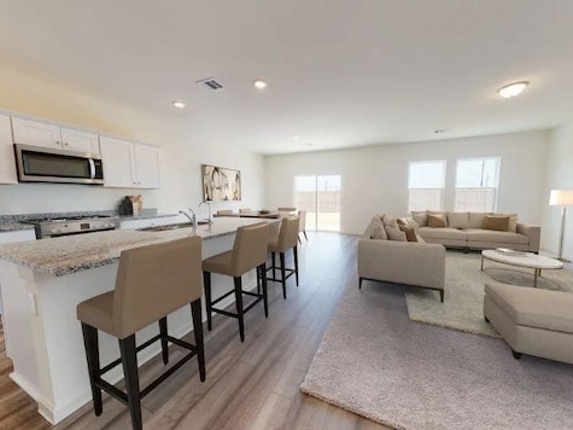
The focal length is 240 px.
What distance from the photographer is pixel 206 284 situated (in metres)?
2.13

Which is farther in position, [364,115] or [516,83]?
[364,115]

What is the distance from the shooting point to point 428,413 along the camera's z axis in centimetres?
129

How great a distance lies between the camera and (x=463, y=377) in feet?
5.01

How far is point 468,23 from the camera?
1841 mm

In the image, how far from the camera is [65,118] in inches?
134

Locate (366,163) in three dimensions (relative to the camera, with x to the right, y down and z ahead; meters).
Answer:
(2.34, -1.47, 6.71)

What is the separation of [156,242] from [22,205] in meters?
2.69

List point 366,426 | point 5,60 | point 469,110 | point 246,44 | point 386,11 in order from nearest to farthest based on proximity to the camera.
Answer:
point 366,426, point 386,11, point 246,44, point 5,60, point 469,110

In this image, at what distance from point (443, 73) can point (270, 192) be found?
605 centimetres

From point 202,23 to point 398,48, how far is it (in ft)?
5.77

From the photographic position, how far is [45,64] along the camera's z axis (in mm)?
2737

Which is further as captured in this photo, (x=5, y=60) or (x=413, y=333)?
(x=5, y=60)

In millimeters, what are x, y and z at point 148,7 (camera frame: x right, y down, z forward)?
(-993, -1522, 1835)

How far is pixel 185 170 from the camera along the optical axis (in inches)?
206

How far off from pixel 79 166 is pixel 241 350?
10.4 ft

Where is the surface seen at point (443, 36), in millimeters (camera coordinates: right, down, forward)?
(1393, -1564, 2009)

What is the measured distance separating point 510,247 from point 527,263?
6.30ft

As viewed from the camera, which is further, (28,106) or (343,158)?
(343,158)

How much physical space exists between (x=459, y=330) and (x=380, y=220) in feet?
5.77

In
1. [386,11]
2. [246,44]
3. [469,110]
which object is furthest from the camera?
[469,110]

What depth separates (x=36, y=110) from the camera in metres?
3.16

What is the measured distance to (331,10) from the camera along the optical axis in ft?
5.81
